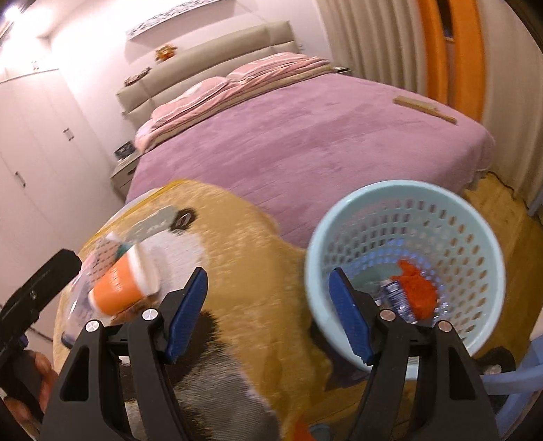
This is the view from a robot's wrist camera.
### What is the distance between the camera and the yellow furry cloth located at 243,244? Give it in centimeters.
26.5 cm

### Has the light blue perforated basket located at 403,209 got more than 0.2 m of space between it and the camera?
Yes

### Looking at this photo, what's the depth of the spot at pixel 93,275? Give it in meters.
0.247 m

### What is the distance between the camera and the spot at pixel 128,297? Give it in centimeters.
22.7 cm

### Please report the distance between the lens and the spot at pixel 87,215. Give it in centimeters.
130.1 cm

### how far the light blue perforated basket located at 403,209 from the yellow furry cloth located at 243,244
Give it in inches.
10.3 in

